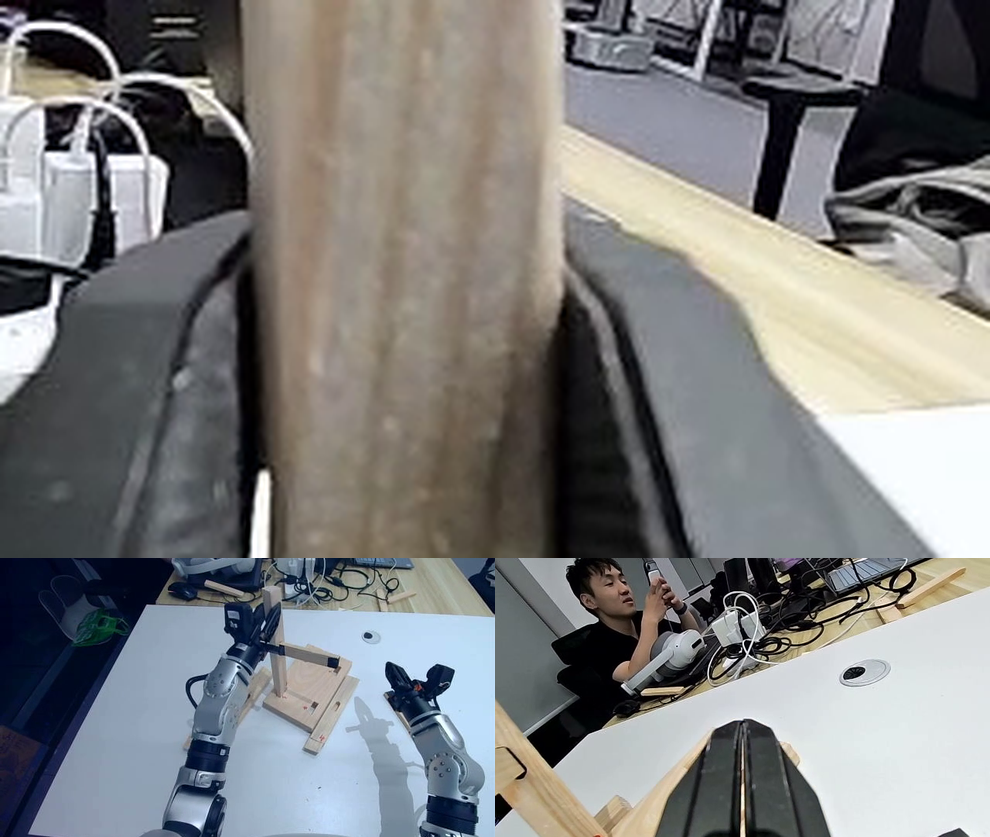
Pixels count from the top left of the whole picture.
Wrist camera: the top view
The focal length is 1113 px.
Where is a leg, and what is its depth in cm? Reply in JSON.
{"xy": [404, 519], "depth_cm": 8.3}
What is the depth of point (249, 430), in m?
0.085
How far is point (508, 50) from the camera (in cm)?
7.9
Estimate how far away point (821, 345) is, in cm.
75.5
